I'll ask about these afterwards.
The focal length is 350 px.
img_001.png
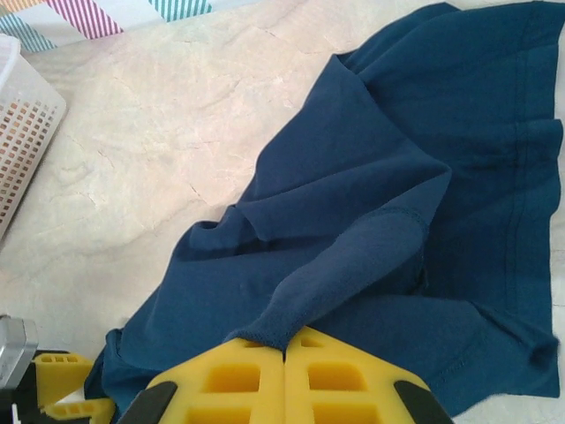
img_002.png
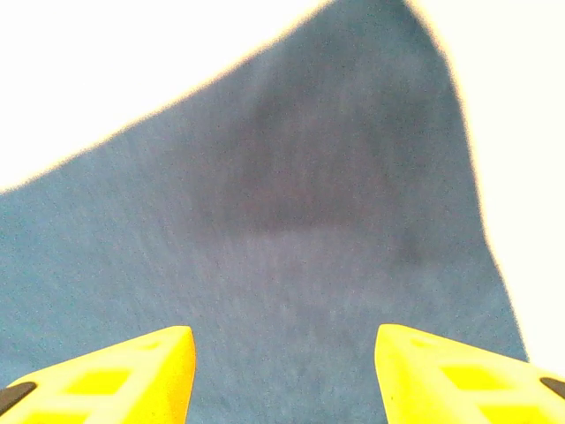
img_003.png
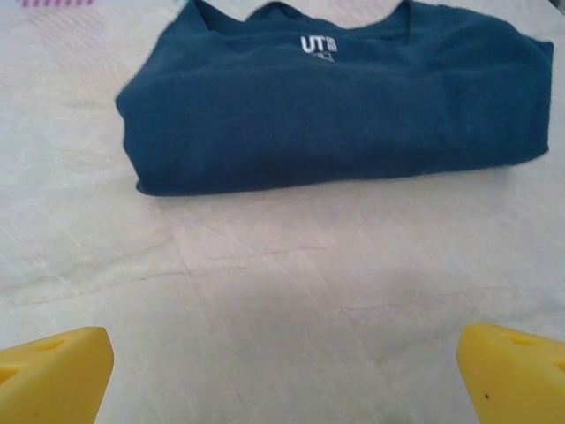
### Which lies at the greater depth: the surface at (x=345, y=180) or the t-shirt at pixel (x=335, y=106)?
The surface at (x=345, y=180).

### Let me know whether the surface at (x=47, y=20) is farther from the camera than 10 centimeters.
Yep.

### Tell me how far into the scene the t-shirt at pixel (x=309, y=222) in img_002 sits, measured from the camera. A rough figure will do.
12 centimeters.

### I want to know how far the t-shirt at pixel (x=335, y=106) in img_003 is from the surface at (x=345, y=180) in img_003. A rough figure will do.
5 centimeters.

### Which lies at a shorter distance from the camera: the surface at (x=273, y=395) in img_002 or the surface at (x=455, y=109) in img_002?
The surface at (x=455, y=109) in img_002.

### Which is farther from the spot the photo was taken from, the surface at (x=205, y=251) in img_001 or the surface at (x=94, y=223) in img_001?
The surface at (x=94, y=223) in img_001.

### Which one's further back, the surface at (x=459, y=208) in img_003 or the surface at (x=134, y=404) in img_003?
The surface at (x=459, y=208) in img_003.

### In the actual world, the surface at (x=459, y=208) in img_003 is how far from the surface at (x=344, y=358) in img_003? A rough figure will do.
11 centimeters.

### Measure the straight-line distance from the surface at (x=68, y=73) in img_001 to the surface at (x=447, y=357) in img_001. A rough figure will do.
67 centimeters.

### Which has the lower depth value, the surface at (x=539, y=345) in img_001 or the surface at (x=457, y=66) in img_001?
The surface at (x=539, y=345) in img_001.

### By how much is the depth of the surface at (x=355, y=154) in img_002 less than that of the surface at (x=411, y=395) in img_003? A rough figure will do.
2 centimeters.

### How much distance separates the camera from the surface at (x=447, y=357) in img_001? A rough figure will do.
18 centimeters.

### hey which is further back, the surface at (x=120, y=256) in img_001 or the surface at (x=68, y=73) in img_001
The surface at (x=68, y=73) in img_001.

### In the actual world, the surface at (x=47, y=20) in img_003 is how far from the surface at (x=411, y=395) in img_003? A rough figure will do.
46 centimeters.

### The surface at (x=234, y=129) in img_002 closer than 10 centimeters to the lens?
Nope.

